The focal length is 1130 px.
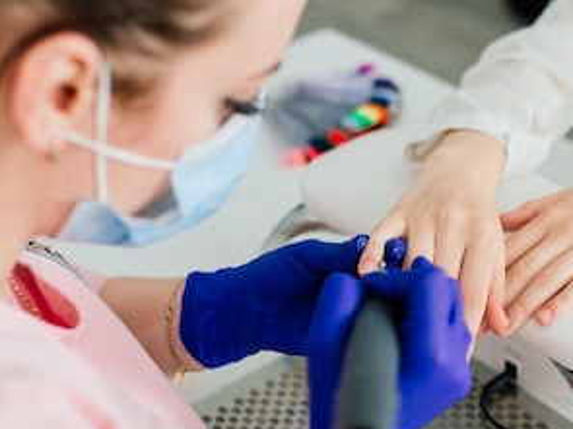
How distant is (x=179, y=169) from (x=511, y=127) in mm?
480

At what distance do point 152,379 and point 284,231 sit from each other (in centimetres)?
32

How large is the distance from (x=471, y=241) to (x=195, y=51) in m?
0.33

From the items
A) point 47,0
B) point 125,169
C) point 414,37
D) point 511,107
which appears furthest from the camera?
point 414,37

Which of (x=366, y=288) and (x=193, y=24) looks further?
(x=366, y=288)

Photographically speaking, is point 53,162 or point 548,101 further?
point 548,101

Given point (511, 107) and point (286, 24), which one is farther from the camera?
point (511, 107)

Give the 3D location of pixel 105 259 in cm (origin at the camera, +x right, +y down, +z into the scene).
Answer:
(-19, 5, 122)

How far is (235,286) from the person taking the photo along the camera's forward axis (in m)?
0.91

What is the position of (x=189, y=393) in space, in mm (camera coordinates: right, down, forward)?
(-88, 163, 1040)

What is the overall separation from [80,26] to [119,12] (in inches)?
0.8

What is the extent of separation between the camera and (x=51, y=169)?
661 millimetres

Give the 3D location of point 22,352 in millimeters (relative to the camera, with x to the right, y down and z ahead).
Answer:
(-132, 70, 582)

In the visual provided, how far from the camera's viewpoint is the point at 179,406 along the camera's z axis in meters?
0.81

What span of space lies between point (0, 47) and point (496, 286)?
41cm

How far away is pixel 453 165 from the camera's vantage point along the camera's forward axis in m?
0.97

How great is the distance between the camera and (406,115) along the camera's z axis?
145 centimetres

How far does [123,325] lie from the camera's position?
2.89ft

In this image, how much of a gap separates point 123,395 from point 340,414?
195 mm

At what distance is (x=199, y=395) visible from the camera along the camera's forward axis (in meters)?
1.04

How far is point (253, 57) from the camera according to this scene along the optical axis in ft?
2.17

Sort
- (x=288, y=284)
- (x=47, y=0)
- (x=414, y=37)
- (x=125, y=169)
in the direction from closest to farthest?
1. (x=47, y=0)
2. (x=125, y=169)
3. (x=288, y=284)
4. (x=414, y=37)

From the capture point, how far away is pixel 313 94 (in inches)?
58.6
